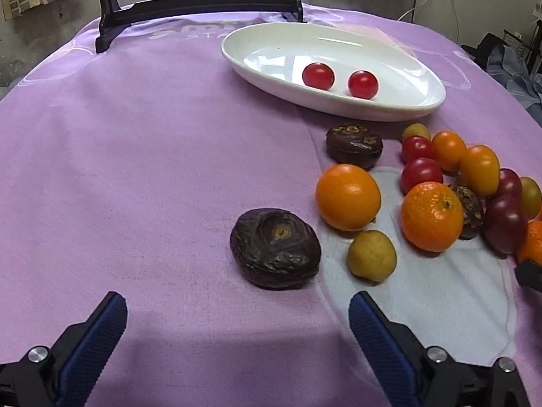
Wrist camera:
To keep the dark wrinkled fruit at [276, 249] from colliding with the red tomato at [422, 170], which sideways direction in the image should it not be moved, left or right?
right
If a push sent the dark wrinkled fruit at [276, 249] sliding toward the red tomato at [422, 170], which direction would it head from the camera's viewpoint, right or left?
right
